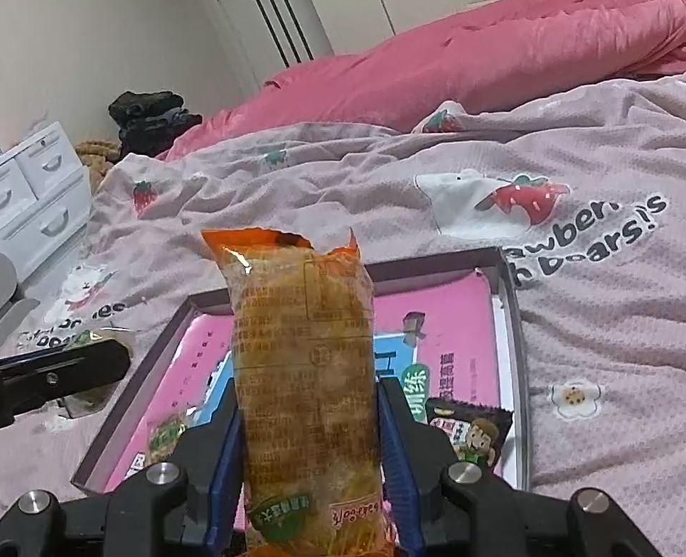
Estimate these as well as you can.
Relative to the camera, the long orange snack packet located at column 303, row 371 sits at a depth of 10.4 cm.
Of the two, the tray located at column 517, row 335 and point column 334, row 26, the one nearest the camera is the tray located at column 517, row 335.
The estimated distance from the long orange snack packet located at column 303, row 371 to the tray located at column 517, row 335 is 19.5 cm.
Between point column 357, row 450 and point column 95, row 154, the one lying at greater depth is point column 95, row 154.
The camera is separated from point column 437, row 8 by 215.4 cm.
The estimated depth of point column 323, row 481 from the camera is 10.0 cm.
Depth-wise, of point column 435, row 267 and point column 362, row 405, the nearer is point column 362, row 405.
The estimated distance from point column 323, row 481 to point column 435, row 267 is 26.6 cm.
